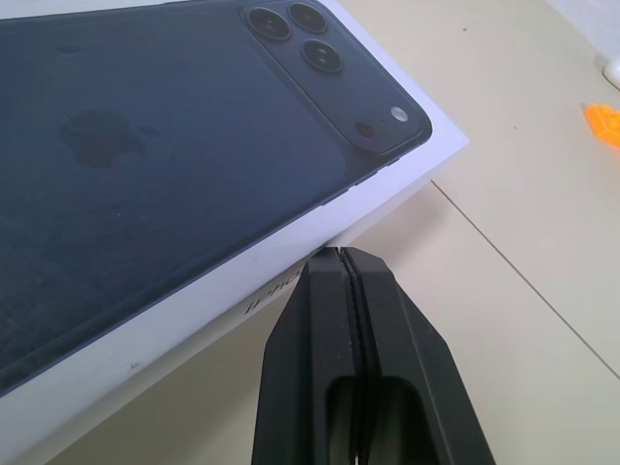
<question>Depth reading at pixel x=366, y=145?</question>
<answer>Pixel x=366, y=145 sits about 4.7 in away.</answer>
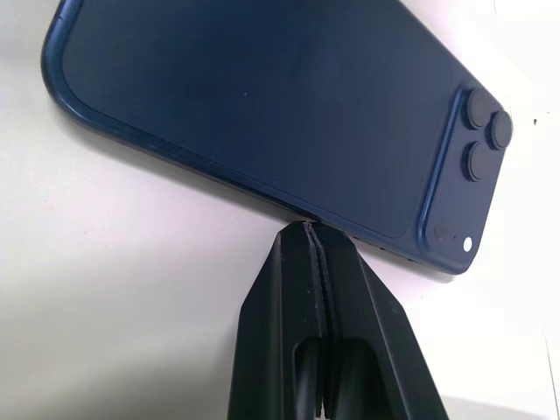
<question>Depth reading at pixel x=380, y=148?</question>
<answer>Pixel x=380, y=148 sits about 4.3 in away.</answer>
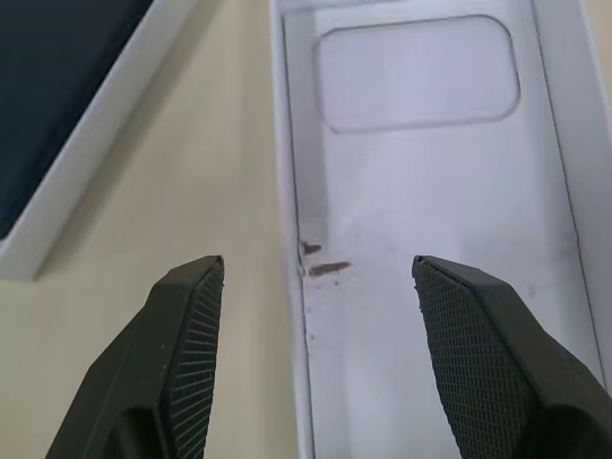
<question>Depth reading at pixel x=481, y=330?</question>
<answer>Pixel x=481, y=330 sits about 2.9 in away.</answer>
